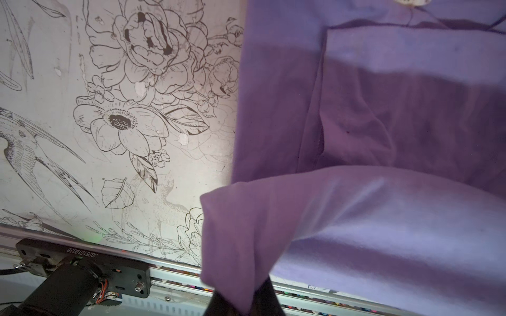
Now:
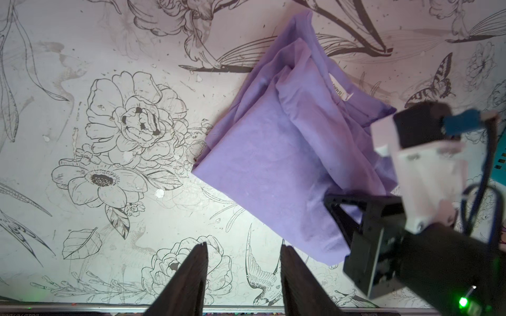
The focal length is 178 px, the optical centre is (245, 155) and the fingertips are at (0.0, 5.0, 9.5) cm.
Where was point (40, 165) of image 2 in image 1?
[61, 105]
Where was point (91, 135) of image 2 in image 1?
[97, 63]
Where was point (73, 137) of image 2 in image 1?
[81, 68]
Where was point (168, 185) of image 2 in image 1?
[192, 128]
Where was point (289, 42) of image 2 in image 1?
out of view
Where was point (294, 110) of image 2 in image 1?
out of view
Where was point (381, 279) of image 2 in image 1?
out of view
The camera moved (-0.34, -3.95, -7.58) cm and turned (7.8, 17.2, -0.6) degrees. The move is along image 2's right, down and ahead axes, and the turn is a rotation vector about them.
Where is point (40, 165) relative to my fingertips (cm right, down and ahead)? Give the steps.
Same point in image 1: (61, 105)
Lens distortion: small
With the camera's turn undone = (61, 105) rotated by (-7.8, -17.2, 0.6) degrees = (-91, 108)
Parallax in x = -91 - 40 = -131 px
Pixels from centre = -91 - 245 = -336 px
Depth = (focal length · move right - pixels from centre · move ahead) / parallax = (178 · (-0.34) - (-336) · (-7.58)) / (-131) = (-60.52 - 2546.88) / (-131) = -2607.4 / (-131) = 19.9 cm
Right of the camera = (x - centre x) · depth / focal length = (40 - 245) · 19.9 / 178 = -22.9 cm
Down from the camera = (y - centre y) · depth / focal length = (165 - 155) · 19.9 / 178 = 1.1 cm
From the fingertips = (right, down, depth) - fingertips = (-22.9, 1.1, 19.9) - (0.0, 5.0, 9.5) = (-22.9, -3.9, 10.4) cm
Would the fingertips close on that exact spot? no
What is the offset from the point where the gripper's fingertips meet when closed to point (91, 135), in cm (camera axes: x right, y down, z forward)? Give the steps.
Same point in image 1: (97, 63)
Lens distortion: small
With the camera's turn undone = (97, 63) rotated by (-7.8, -17.2, 0.6) degrees = (-8, 61)
Parallax in x = -8 - 91 = -99 px
Pixels from centre = -8 - 245 = -253 px
Depth = (focal length · move right - pixels from centre · move ahead) / parallax = (178 · (-0.34) - (-253) · (-7.58)) / (-99) = (-60.52 - 1917.74) / (-99) = -1978.26 / (-99) = 20.0 cm
Right of the camera = (x - centre x) · depth / focal length = (91 - 245) · 20.0 / 178 = -17.3 cm
Down from the camera = (y - centre y) · depth / focal length = (135 - 155) · 20.0 / 178 = -2.2 cm
From the fingertips = (right, down, depth) - fingertips = (-17.3, -2.2, 20.0) - (0.0, 5.0, 9.5) = (-17.3, -7.2, 10.5) cm
Would the fingertips close on that exact spot? no
